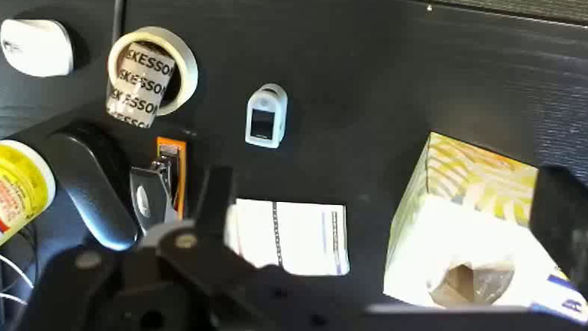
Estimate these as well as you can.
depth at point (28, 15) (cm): 61.5
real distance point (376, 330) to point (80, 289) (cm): 5.4
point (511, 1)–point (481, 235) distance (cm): 106.0
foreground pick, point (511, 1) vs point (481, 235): point (481, 235)
